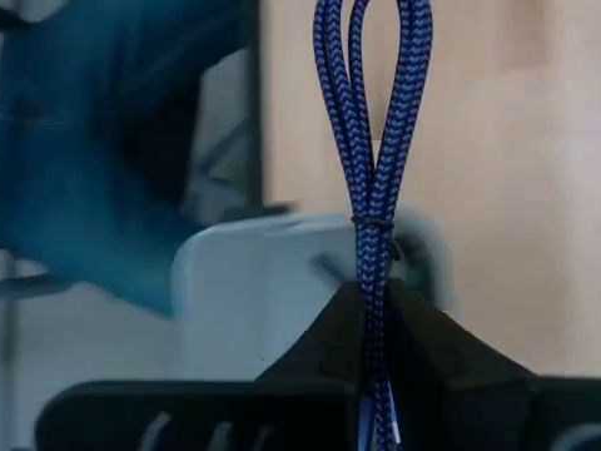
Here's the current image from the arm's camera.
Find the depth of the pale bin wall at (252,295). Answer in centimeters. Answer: 26.4
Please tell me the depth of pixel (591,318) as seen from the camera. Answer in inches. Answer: 7.9
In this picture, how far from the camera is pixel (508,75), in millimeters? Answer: 223
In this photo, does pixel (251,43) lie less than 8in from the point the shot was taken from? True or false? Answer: False.
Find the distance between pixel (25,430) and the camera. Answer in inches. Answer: 59.3
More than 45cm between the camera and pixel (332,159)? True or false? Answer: False.
